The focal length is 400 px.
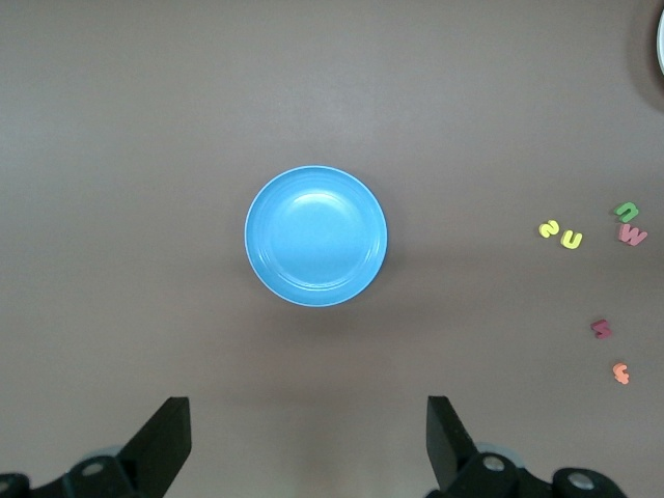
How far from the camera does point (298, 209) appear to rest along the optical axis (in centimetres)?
56.5

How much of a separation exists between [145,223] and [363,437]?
0.469 metres

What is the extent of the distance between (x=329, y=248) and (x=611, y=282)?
41.1 cm

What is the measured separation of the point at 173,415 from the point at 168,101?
521 mm

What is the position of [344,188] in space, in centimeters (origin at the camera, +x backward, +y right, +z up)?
(-55.3, 1.3, 9.0)

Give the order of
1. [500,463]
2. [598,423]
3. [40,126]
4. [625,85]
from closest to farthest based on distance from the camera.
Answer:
[500,463]
[625,85]
[40,126]
[598,423]

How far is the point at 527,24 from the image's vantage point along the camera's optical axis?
0.515m

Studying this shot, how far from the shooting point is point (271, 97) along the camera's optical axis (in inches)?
21.40

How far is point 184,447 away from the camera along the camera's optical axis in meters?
0.145

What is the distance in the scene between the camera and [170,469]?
0.427 ft

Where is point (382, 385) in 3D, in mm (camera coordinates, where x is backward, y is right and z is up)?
(-620, 73, -204)

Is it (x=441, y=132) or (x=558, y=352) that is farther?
(x=558, y=352)

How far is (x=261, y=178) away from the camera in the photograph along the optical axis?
1.856ft

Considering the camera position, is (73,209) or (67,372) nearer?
(73,209)

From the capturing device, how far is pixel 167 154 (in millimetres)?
564

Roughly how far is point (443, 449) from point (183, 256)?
0.535 metres

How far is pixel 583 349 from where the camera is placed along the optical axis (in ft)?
1.958

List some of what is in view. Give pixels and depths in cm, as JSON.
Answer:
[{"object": "blue plate", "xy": [316, 234], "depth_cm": 57.1}]
